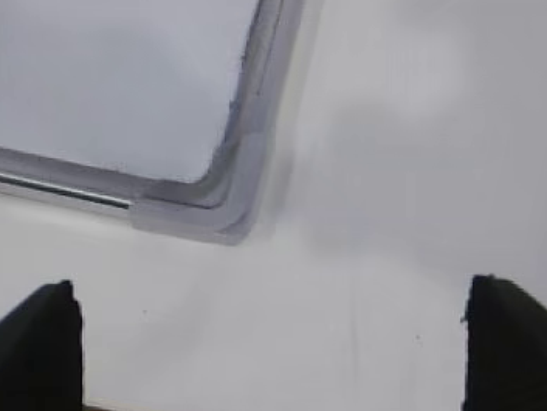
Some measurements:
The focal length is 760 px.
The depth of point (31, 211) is 32.1 cm.
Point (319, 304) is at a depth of 31.3 cm.
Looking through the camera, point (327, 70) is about 35.0 cm away.
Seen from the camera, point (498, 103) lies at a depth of 34.7 cm.
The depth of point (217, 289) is 31.4 cm.
